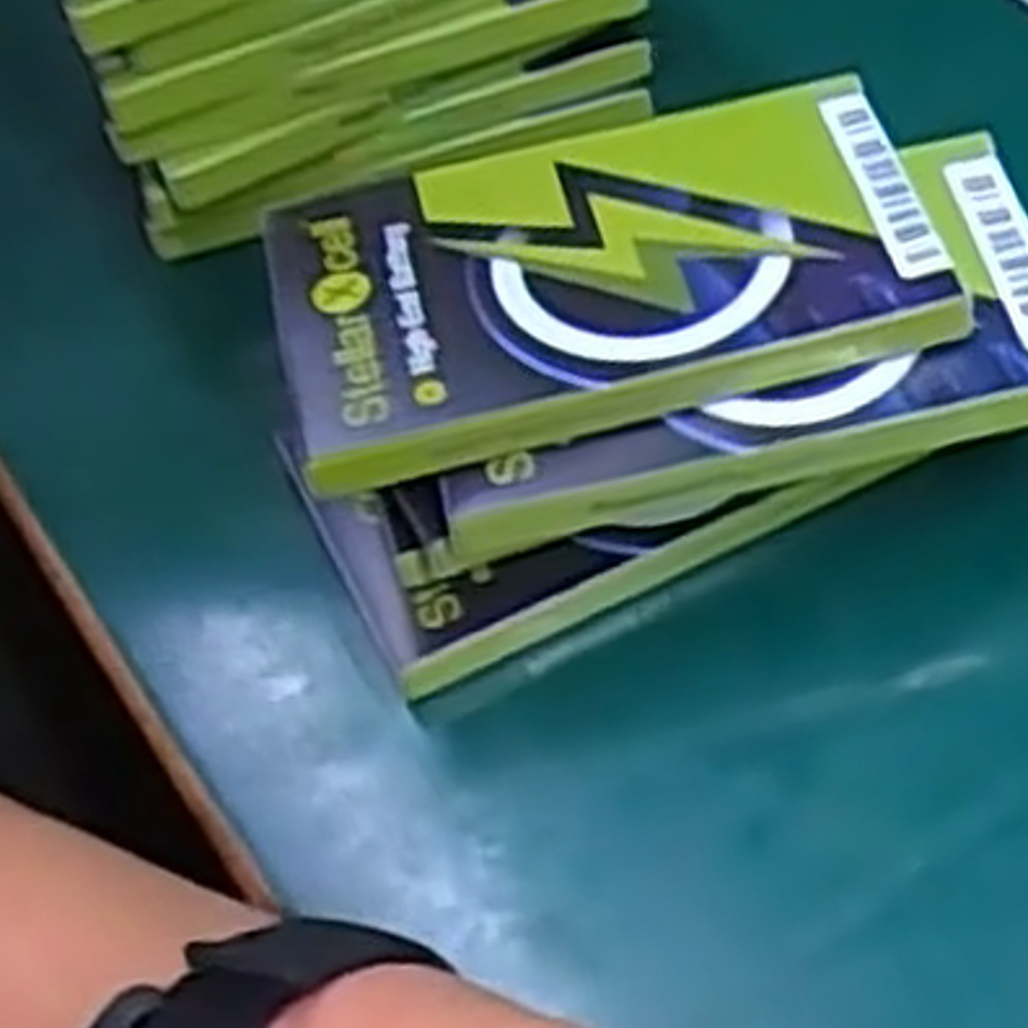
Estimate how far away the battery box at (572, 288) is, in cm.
39.6
